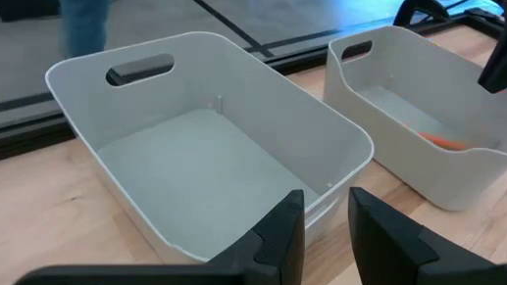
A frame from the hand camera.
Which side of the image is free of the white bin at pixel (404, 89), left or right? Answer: left
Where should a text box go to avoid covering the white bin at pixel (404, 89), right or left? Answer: left
